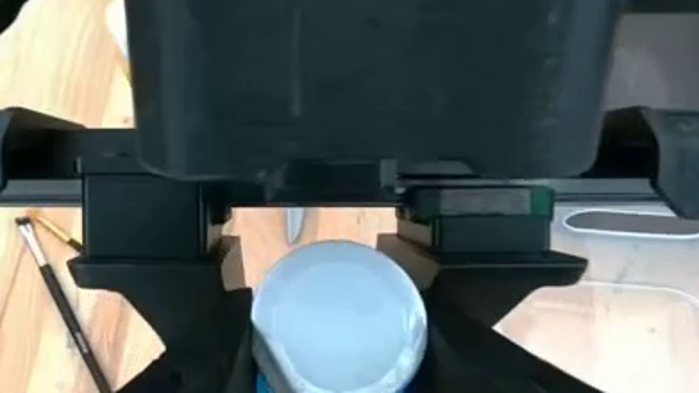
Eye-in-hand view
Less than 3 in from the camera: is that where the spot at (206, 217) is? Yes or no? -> No
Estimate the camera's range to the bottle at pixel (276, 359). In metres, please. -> 0.082 m
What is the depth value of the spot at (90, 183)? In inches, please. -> 4.0 in
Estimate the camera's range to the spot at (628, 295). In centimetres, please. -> 30.3 cm
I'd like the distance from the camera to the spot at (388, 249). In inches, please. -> 5.1 in
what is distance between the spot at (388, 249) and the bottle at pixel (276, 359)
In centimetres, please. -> 5.4 cm
